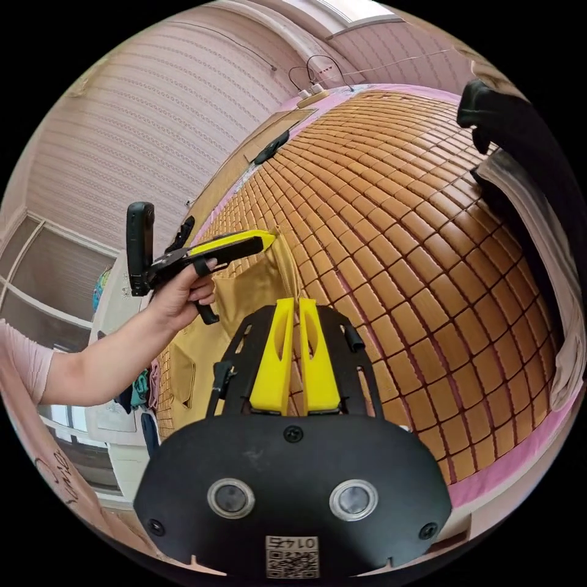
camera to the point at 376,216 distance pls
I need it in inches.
6.6 in

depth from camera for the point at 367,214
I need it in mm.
175 mm

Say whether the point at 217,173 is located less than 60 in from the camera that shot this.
yes

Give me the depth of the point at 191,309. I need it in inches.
8.3 in

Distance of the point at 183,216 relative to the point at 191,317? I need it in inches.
57.3 in

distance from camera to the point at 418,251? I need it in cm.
13.3 cm

